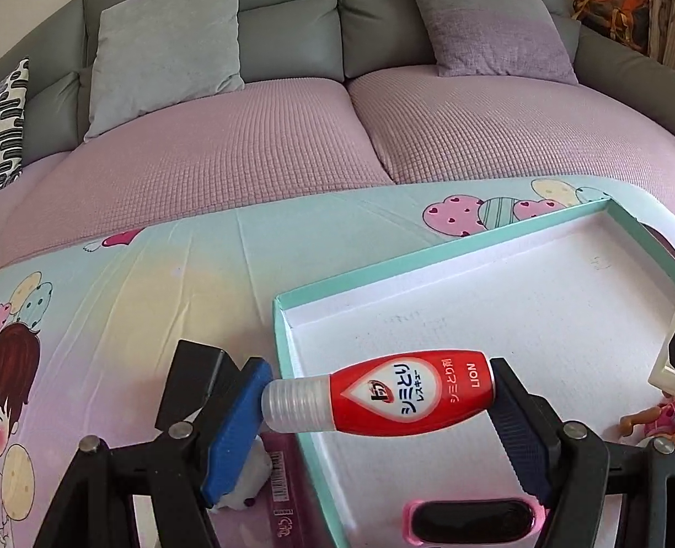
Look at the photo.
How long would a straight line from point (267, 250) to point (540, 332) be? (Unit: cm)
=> Around 20.4 centimeters
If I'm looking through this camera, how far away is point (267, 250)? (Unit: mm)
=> Around 261 millimeters
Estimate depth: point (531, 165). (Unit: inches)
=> Around 14.4 inches
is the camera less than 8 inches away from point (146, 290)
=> Nope
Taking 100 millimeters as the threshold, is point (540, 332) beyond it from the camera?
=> Yep
